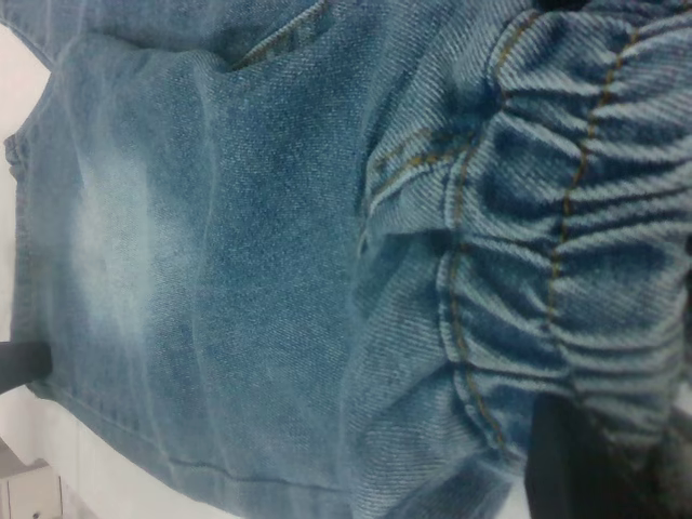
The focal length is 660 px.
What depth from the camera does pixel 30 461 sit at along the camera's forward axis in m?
0.510

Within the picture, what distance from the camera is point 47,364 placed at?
17.41 inches

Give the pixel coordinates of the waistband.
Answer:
[562, 250]

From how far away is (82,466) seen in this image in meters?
0.425

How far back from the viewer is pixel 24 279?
1.527ft

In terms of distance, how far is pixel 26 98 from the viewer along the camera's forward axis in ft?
1.464

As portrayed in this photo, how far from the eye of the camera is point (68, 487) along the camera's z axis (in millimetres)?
452

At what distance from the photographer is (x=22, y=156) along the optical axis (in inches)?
17.15

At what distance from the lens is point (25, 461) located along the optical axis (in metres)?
0.520
